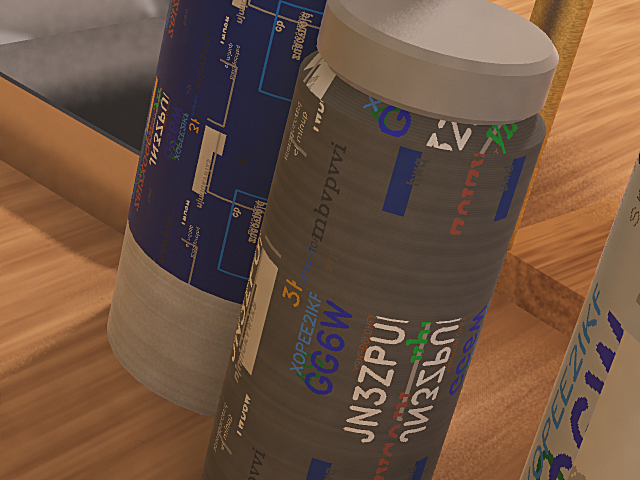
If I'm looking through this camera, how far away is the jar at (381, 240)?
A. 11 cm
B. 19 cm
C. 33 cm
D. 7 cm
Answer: C
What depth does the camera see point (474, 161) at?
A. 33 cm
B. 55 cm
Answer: A
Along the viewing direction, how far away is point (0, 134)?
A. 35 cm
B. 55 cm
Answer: B
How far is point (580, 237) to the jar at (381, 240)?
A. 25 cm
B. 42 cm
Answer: A
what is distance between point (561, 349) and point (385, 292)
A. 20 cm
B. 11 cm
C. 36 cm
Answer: A
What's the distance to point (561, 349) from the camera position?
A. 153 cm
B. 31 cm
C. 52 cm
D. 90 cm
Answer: C
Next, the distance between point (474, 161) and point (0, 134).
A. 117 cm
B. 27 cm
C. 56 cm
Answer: B
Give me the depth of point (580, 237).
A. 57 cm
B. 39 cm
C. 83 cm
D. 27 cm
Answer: A
